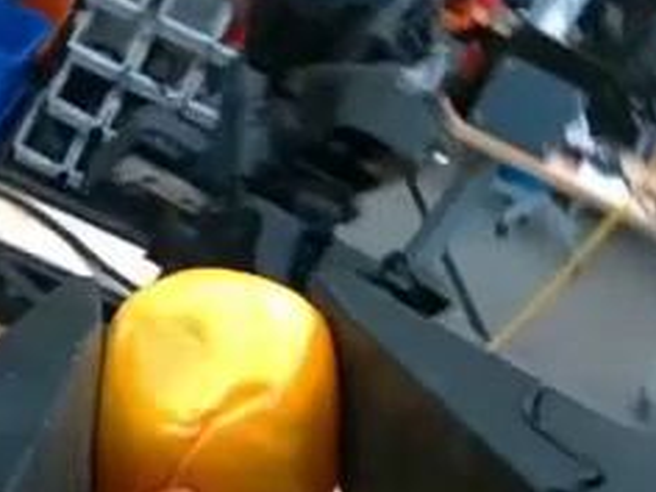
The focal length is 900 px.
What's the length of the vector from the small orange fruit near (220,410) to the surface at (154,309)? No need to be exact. Looks like 13 mm.
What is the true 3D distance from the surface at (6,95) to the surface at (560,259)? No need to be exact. That's roughly 2944 mm.
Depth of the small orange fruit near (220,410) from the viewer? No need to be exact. About 88 mm.
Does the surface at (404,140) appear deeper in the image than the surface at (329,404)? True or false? true
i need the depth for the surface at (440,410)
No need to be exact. 77 mm or so.
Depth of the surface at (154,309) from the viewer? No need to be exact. The surface at (154,309) sits about 93 mm away.
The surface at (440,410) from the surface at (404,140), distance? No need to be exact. My estimate is 335 mm.
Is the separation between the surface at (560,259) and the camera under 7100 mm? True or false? true
